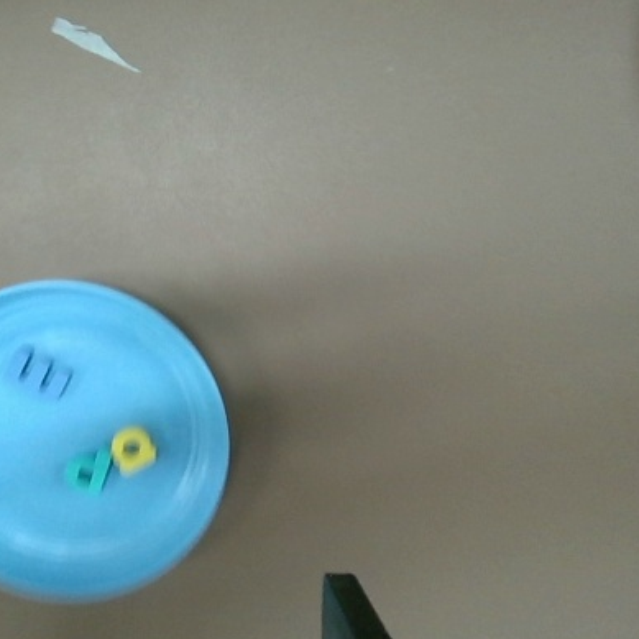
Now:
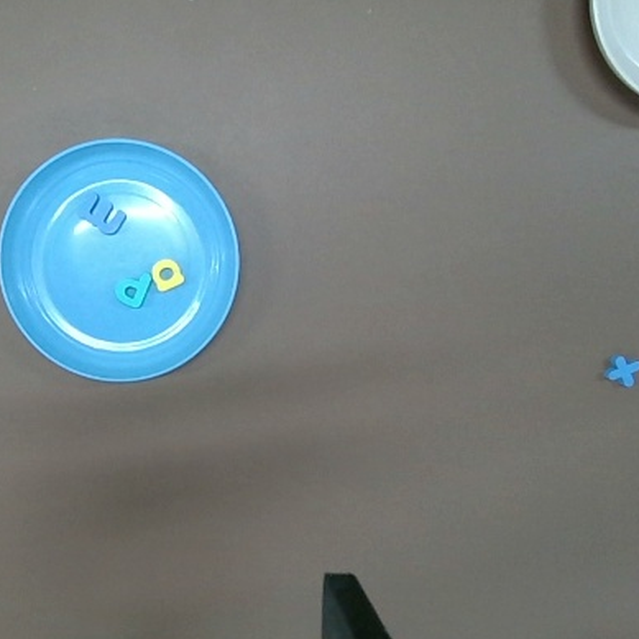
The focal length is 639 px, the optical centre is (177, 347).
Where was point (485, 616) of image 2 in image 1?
out of view
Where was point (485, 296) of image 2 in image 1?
[569, 444]
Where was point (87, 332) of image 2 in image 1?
[29, 533]
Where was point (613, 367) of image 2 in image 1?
out of view
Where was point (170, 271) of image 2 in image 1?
[136, 444]
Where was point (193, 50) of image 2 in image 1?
[144, 141]
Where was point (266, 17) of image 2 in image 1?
[246, 87]
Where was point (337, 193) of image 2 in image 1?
[359, 322]
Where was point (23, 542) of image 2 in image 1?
out of view
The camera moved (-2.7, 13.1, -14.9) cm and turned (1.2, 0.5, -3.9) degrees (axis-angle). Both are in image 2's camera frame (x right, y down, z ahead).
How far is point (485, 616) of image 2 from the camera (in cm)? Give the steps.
In image 1: out of view, so can't triangulate
Estimated depth ~ 59.5 cm
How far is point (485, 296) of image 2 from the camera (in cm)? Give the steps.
In image 1: (569, 444)
Lens distortion: small
Corrected for the turn = (569, 444) rotated by (-1.2, -0.5, 3.9) degrees = (555, 483)
Disparity in y = 483 - 296 = 187 px
Pixels from centre = 483 - 347 = 136 px
Depth = (focal length * move down - pixels from centre * move ahead) / disparity = (639 * 13.1 - 136 * (-14.9)) / 187 = (8370.9 - (-2026.4)) / 187 = 10397.3 / 187 = 55.6 cm
